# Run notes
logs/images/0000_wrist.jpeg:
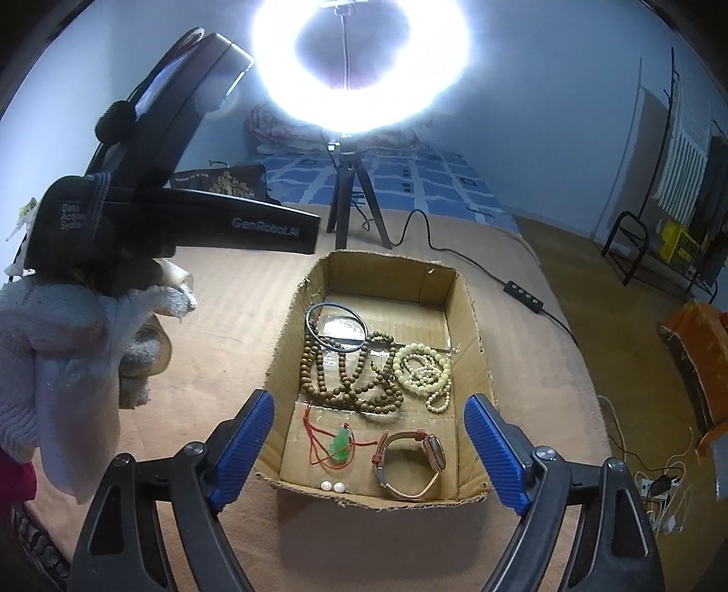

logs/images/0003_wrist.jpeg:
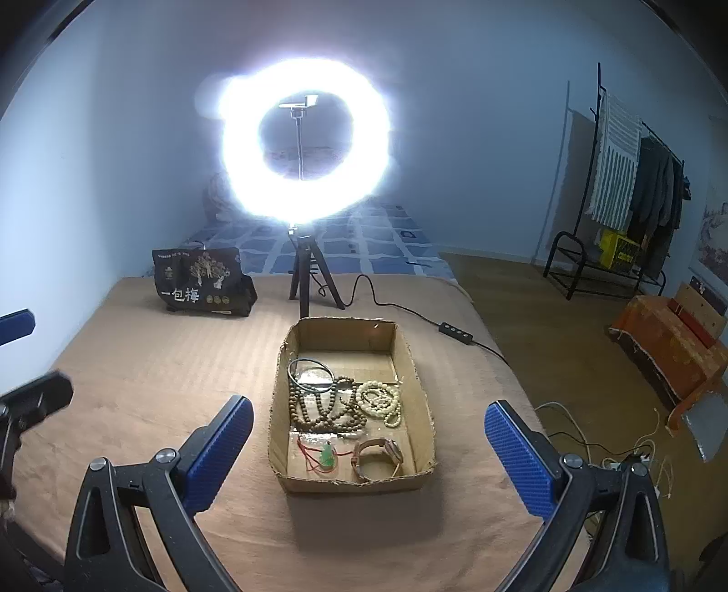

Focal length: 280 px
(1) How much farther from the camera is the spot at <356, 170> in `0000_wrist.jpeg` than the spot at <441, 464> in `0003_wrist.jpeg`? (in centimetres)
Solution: 5.2 cm
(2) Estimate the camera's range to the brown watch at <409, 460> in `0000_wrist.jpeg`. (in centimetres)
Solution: Approx. 21.8 cm
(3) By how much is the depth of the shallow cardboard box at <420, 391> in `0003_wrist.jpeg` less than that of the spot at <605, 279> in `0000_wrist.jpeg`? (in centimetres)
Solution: 80.3 cm
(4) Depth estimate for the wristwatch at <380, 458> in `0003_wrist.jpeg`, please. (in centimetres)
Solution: Approx. 31.0 cm
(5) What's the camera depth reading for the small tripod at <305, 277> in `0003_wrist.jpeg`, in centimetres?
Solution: Approx. 49.8 cm
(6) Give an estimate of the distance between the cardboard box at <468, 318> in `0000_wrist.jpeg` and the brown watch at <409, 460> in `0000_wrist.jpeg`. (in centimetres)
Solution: Approx. 15.3 cm
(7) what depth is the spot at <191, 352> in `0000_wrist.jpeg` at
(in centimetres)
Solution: Approx. 28.7 cm
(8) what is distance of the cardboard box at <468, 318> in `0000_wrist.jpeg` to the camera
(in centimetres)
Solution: Approx. 28.0 cm
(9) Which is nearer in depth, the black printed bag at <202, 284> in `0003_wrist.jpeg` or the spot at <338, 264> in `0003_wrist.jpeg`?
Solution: The black printed bag at <202, 284> in `0003_wrist.jpeg`
